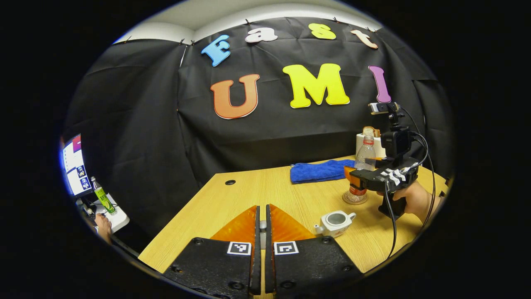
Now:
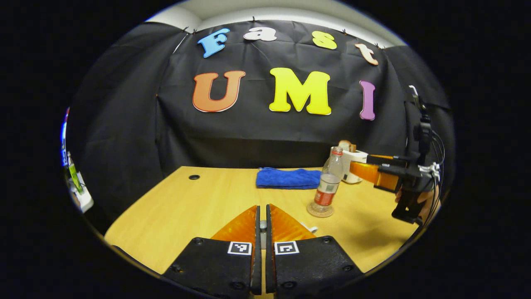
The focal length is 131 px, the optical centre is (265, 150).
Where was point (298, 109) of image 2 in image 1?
[318, 102]
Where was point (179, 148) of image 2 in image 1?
[210, 157]
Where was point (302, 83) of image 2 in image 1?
[316, 77]
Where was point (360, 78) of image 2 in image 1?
[368, 63]
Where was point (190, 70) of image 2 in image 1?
[203, 81]
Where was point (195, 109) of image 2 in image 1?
[219, 118]
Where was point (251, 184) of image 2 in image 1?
[286, 181]
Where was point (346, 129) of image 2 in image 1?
[367, 115]
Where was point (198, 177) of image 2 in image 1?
[234, 181]
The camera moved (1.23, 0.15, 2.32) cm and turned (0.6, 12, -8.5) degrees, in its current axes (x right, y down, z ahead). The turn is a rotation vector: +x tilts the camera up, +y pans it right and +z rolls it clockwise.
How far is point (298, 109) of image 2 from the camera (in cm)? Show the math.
Match in image 1: (318, 102)
Lens distortion: too large to triangulate
Estimated depth ≈ 63.1 cm
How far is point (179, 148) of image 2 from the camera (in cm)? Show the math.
Match in image 1: (210, 157)
Lens distortion: too large to triangulate
Estimated depth ≈ 65.7 cm
